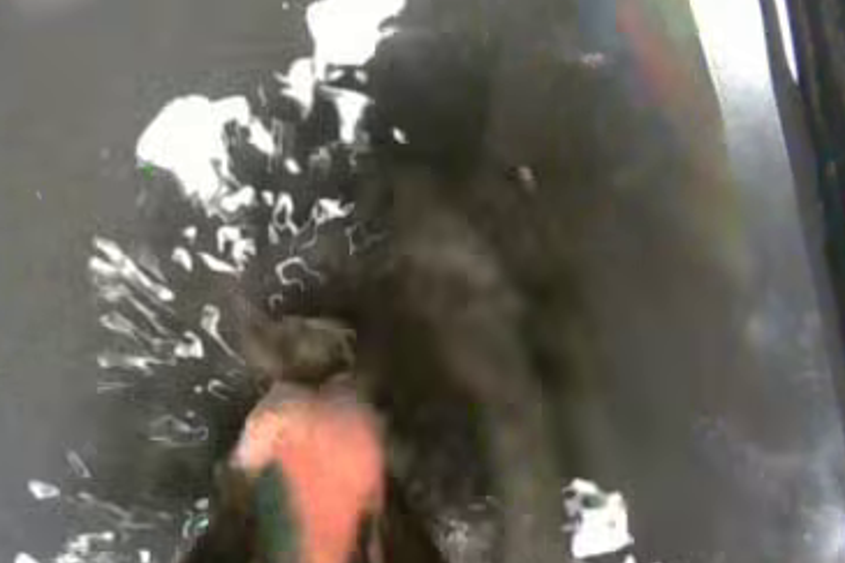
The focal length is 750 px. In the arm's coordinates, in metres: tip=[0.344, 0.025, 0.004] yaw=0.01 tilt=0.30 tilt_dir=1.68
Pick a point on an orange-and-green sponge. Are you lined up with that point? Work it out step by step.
Orange-and-green sponge: pixel (318, 471)
Where the gripper would land: (313, 468)
Offset right in the picture ≈ 0.001 m
Offset up in the picture ≈ 0.008 m
Picture right, in the arm's axes = (cos(yaw), sin(yaw)) = (cos(0.01), sin(0.01)) = (1.000, 0.010)
Picture up, in the arm's axes = (-sin(yaw), cos(yaw)) = (-0.010, 1.000)
Move = offset right × picture right + offset up × picture up = 0.001 × (1.000, 0.010) + 0.008 × (-0.010, 1.000) = (0.001, 0.008) m
Goal = tip + move = (0.344, 0.025) + (0.001, 0.008) = (0.345, 0.033) m
Length of the move = √(0.001² + 0.008²) = 0.008 m
Lined up (within 0.02 m)? 0.008 < 0.02, so yes
